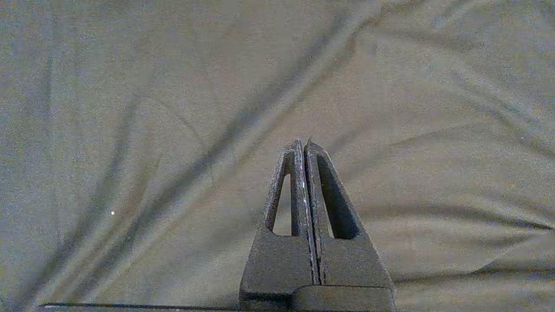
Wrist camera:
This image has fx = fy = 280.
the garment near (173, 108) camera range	181 millimetres.
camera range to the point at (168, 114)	181 millimetres.
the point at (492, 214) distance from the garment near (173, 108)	270 millimetres.
